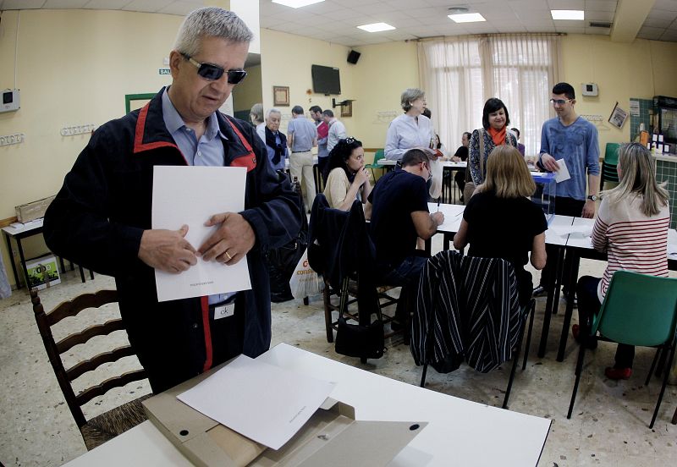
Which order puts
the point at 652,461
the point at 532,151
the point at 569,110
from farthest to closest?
the point at 532,151 → the point at 569,110 → the point at 652,461

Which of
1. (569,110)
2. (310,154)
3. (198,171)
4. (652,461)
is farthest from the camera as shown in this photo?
(310,154)

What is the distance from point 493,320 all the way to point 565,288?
1.74 m

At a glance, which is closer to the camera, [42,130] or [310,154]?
[42,130]

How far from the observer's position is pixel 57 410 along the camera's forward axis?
2531 mm

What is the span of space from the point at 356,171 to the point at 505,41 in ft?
21.8

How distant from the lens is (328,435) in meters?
0.83

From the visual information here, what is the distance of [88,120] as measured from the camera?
5016 millimetres

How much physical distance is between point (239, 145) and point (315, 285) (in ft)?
7.25

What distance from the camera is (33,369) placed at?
298 centimetres

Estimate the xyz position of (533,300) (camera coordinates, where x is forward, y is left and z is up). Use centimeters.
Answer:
(254, -104, -36)

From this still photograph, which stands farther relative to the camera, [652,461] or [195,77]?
[652,461]

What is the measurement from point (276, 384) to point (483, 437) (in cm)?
42

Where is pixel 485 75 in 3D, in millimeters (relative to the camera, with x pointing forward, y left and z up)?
(9094, -2797, 3007)

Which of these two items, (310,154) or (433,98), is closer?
(310,154)

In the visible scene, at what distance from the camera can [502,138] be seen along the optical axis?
12.3ft

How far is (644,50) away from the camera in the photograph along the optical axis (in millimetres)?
7855

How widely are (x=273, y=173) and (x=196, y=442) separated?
2.34 ft

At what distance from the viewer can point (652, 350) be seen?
2904mm

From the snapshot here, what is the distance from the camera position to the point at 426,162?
2982 millimetres

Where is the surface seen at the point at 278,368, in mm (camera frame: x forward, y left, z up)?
(1039, 130, -294)

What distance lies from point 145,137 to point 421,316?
165cm

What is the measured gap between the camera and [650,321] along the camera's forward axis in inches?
83.6
